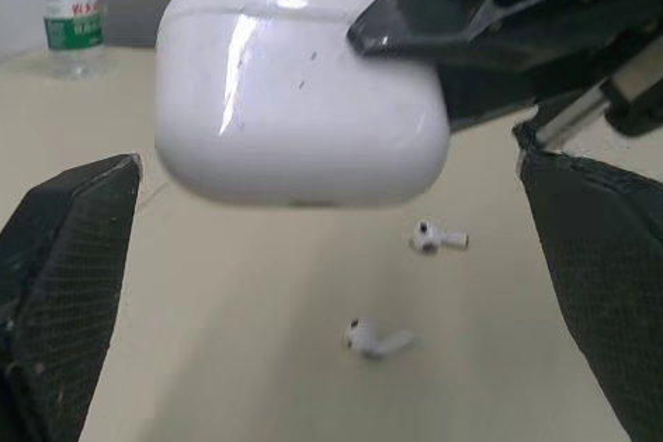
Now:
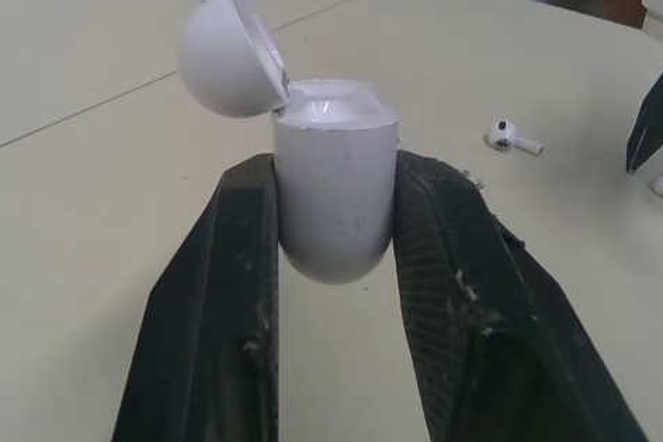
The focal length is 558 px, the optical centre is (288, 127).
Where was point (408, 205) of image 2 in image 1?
on the gripper
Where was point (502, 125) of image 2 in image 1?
[423, 227]
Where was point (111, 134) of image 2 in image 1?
hidden
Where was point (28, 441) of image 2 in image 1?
out of view
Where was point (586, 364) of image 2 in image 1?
on the gripper
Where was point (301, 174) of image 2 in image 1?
moved
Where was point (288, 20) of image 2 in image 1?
hidden
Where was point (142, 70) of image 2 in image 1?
hidden
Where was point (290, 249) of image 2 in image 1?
on the gripper
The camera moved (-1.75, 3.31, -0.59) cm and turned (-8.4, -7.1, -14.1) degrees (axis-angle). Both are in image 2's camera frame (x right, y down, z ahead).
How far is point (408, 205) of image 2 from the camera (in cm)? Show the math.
Same point in image 1: it moves with the camera, so can't triangulate
Estimated depth ≈ 8.2 cm
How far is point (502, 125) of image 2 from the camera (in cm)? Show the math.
Same point in image 1: (423, 227)
Lens distortion: small
With the camera's turn undone = (423, 227) rotated by (8.4, 7.1, 14.1) degrees = (475, 186)
Disparity in y = 186 - 125 = 61 px
Pixels from centre = 186 - 127 = 59 px
Depth = (focal length · move down - pixels from centre · move ahead) / disparity = (558 · 3.31 - 59 · (-0.59)) / 61 = (1846.98 - (-34.81)) / 61 = 1881.79 / 61 = 30.8 cm
